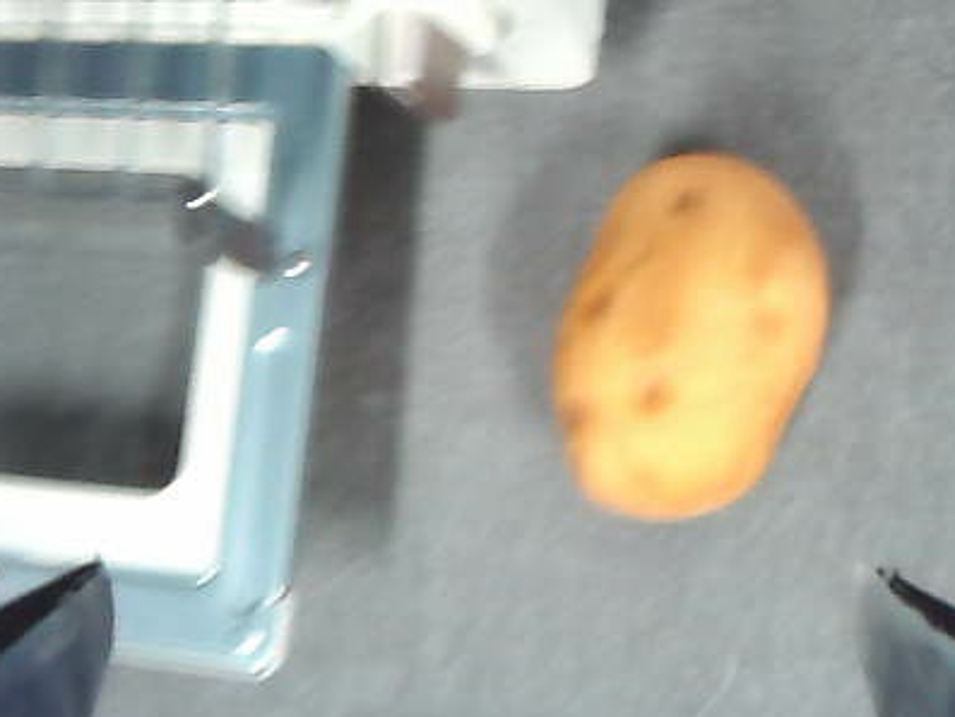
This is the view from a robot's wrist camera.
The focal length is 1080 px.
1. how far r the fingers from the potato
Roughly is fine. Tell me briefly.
Estimated at 5 in.
